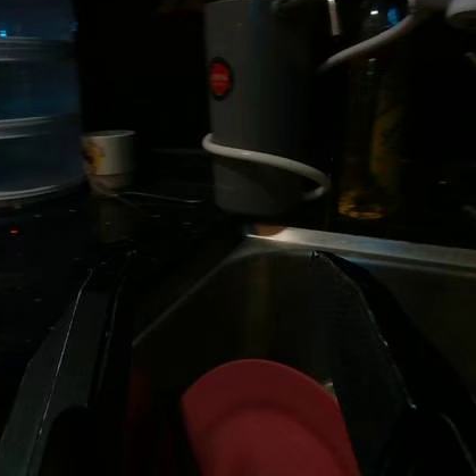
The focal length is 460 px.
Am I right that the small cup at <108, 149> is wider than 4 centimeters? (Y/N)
Y

